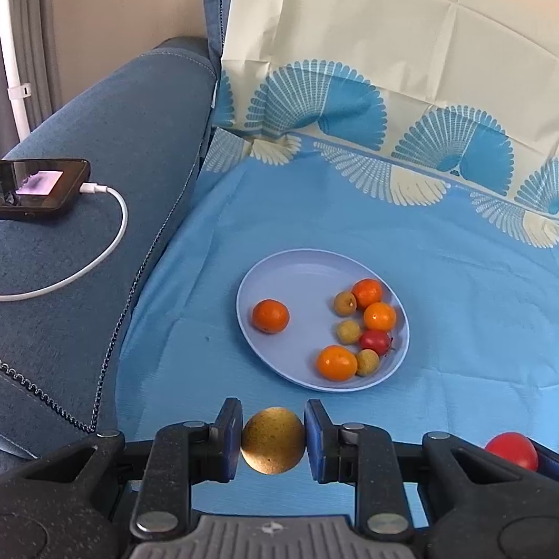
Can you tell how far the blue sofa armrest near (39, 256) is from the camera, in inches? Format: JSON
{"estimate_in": 9.8}
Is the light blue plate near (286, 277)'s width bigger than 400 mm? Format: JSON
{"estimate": false}
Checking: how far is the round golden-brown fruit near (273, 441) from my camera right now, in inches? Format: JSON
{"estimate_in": 4.7}
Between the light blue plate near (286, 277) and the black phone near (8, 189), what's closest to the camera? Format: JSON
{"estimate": "black phone"}
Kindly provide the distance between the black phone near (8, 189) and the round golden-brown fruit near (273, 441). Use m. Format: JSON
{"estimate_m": 0.296}
